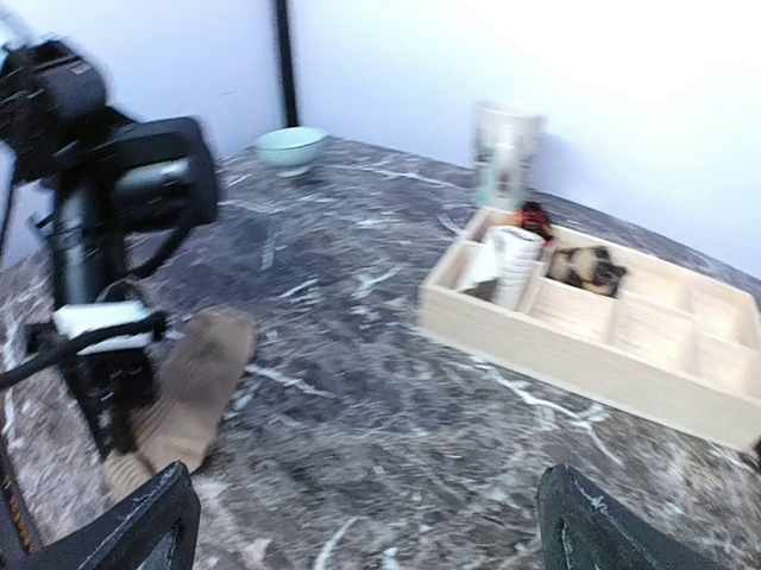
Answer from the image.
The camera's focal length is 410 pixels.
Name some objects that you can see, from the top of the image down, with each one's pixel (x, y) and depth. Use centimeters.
- white patterned cup: [496, 124], 43.0 cm
- light green bowl: [294, 152], 57.4 cm
- wooden compartment box: [678, 348], 27.8 cm

